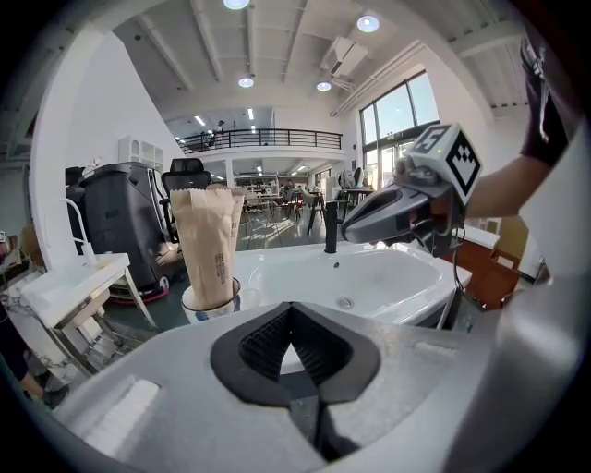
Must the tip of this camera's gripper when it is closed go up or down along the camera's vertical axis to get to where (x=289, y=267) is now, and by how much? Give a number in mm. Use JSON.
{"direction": "down", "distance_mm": 51}

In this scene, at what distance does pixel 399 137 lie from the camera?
3313 millimetres

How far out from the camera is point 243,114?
4.917 m

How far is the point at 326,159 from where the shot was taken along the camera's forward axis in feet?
19.393

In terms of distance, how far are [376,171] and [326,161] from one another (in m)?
2.389

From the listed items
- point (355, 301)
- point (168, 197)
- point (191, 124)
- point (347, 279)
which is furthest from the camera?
point (191, 124)

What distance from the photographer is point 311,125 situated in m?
5.400

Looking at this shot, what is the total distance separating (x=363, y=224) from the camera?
0.153 metres

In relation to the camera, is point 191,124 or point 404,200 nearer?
point 404,200

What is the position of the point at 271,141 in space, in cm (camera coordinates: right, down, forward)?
(-93.1, -407.4, 551.8)

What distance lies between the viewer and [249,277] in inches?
14.04

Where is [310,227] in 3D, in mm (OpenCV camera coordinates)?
(337, -106, 2508)

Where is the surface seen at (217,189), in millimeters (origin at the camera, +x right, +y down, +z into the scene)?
(-60, -35, 103)

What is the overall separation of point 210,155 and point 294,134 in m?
3.787

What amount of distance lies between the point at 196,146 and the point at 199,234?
7.576 meters

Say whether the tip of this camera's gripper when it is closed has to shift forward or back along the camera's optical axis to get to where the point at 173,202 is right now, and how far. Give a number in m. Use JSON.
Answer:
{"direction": "back", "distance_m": 0.034}

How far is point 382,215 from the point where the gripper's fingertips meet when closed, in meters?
0.123

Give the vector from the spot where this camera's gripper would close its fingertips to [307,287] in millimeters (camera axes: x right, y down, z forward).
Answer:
(39, 107, 286)

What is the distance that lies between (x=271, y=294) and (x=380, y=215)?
0.286 m

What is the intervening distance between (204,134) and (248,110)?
223.2cm

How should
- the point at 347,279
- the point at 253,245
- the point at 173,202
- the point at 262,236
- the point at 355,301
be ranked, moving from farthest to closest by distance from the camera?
the point at 262,236 > the point at 253,245 > the point at 347,279 > the point at 355,301 > the point at 173,202

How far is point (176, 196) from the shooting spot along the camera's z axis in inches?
3.02

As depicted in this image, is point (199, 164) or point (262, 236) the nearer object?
point (199, 164)

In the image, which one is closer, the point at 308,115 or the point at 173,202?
the point at 173,202

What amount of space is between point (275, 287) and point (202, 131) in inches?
302.47

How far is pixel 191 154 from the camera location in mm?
4882

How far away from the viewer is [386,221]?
13.8 cm
